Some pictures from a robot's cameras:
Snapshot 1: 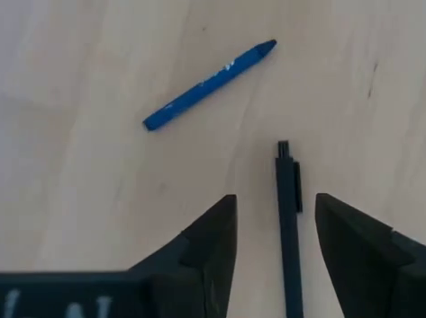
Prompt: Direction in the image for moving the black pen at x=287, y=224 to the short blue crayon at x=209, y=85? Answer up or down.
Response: up

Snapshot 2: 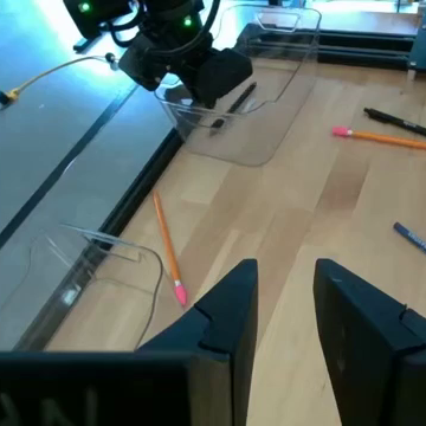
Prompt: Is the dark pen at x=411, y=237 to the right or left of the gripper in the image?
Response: right

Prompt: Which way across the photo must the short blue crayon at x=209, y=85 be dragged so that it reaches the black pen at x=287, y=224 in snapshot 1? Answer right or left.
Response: right

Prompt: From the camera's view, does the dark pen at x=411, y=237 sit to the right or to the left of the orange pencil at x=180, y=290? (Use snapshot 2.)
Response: right

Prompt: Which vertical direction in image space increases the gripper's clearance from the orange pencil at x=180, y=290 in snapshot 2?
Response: up

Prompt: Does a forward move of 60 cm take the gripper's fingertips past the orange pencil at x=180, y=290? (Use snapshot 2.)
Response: Yep

